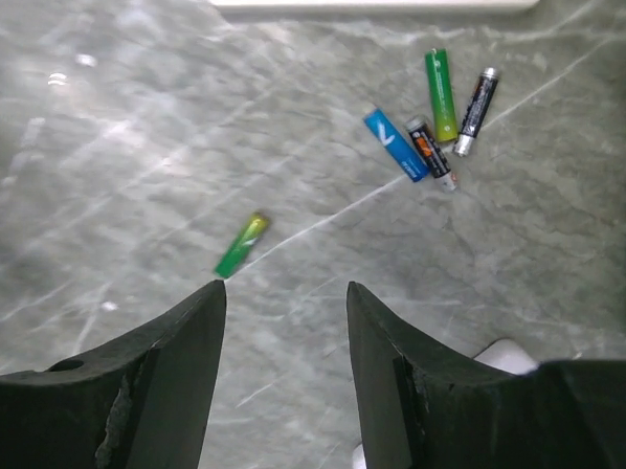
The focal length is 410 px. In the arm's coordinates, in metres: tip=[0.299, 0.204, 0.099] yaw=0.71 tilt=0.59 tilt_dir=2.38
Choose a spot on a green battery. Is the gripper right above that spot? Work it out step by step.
Green battery: pixel (436, 58)
Going straight down, the gripper lands at: (301, 229)
Offset right in the image ≈ 0.065 m
Offset up in the image ≈ 0.088 m
Image right, in the arm's axes = (cos(yaw), sin(yaw)) = (cos(0.71), sin(0.71)) = (0.758, 0.652)
Image up, in the arm's axes = (-sin(yaw), cos(yaw)) = (-0.652, 0.758)
Move = offset right × image right + offset up × image up = 0.065 × (0.758, 0.652) + 0.088 × (-0.652, 0.758) = (-0.008, 0.109) m
New position = tip + move = (0.299, 0.204) + (-0.008, 0.109) = (0.291, 0.313) m
Length of the move = √((-0.008)² + 0.109²) = 0.109 m
Lined up (within 0.02 m)? 0.109 ≥ 0.02, so no
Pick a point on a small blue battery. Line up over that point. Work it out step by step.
Small blue battery: pixel (380, 126)
Going straight down, the gripper lands at: (301, 229)
Offset right in the image ≈ 0.040 m
Offset up in the image ≈ 0.057 m
Image right, in the arm's axes = (cos(yaw), sin(yaw)) = (cos(0.71), sin(0.71)) = (0.758, 0.652)
Image up, in the arm's axes = (-sin(yaw), cos(yaw)) = (-0.652, 0.758)
Move = offset right × image right + offset up × image up = 0.040 × (0.758, 0.652) + 0.057 × (-0.652, 0.758) = (-0.007, 0.069) m
New position = tip + move = (0.299, 0.204) + (-0.007, 0.069) = (0.292, 0.273) m
Length of the move = √((-0.007)² + 0.069²) = 0.069 m
Lined up before the move (within 0.02 m)? 0.069 ≥ 0.02, so no
